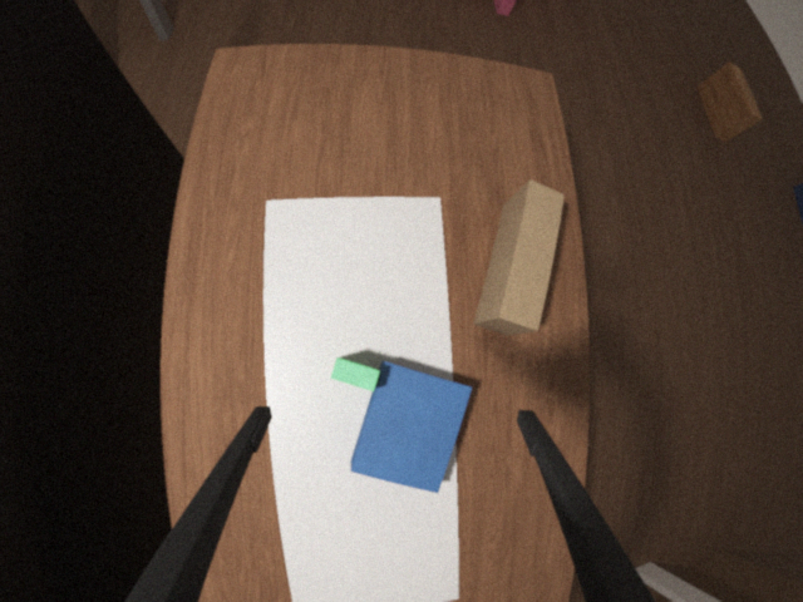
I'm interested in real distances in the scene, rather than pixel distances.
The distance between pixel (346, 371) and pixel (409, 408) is 0.094 m.
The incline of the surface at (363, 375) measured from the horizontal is 1°.
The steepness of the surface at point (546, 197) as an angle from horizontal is 0°.
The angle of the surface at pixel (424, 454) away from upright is 90°.
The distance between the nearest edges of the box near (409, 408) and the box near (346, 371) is 0.005 m.
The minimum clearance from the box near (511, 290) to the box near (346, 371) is 0.149 m.
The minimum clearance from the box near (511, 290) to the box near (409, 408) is 0.085 m.
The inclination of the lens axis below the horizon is 79°.
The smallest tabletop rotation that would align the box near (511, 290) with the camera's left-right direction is 73°.
